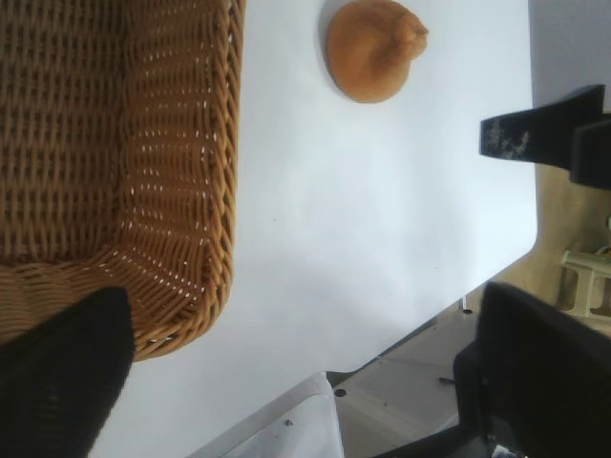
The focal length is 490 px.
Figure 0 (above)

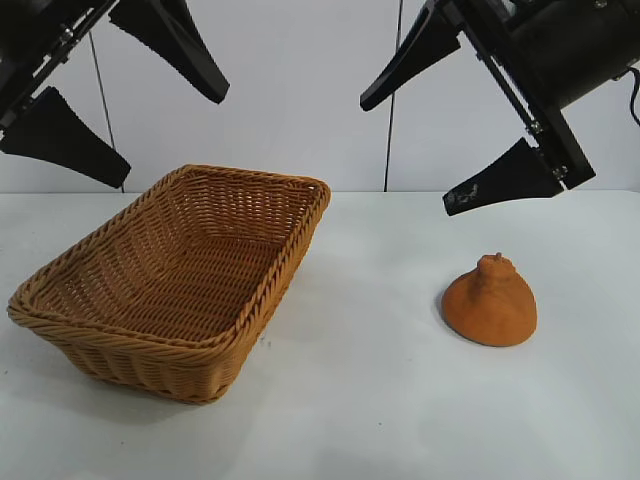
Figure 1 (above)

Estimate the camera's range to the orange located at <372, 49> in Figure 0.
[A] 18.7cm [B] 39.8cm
B
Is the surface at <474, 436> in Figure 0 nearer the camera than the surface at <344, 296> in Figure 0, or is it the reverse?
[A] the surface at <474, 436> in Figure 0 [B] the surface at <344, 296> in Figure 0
B
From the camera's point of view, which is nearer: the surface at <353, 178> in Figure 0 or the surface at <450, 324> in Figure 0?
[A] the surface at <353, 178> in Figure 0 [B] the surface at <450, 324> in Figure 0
A
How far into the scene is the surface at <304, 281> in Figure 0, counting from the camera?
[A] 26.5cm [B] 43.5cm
B
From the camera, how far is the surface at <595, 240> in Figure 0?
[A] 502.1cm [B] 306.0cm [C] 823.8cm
B
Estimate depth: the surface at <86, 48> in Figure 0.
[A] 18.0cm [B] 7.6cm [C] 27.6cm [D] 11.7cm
C
